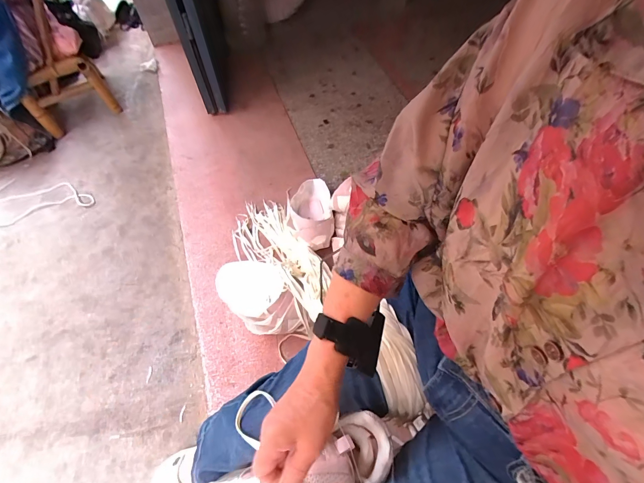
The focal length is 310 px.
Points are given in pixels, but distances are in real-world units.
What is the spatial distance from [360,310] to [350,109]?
51.49 inches

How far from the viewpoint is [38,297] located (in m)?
0.97

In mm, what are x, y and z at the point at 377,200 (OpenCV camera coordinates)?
(53, -39, 293)

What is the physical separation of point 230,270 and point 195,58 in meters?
0.83

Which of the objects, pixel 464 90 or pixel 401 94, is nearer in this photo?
pixel 464 90

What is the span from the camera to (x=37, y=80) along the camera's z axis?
116.3cm

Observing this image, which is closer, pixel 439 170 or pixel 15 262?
pixel 439 170

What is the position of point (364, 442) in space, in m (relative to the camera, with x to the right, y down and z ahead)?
(0.054, 0.257, 0.394)

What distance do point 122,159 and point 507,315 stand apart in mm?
1463

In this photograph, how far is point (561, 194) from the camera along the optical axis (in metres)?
0.15

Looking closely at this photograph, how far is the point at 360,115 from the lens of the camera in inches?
54.92

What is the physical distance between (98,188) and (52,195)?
0.19 m

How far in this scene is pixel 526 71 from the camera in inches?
6.87

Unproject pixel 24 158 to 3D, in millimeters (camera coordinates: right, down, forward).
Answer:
(-1240, -347, 1284)

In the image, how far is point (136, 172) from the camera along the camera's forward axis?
1228mm

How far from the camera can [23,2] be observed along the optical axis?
1061mm

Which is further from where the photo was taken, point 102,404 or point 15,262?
point 15,262

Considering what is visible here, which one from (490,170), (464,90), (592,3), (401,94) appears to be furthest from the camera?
(401,94)

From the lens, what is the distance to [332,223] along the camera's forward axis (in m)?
0.99

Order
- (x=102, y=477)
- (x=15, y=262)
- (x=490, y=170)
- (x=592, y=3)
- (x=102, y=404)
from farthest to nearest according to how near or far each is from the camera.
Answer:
(x=15, y=262)
(x=102, y=404)
(x=102, y=477)
(x=490, y=170)
(x=592, y=3)

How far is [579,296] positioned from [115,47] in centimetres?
231.1

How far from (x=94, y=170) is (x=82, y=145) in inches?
7.53

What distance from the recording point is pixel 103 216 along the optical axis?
115.0 cm
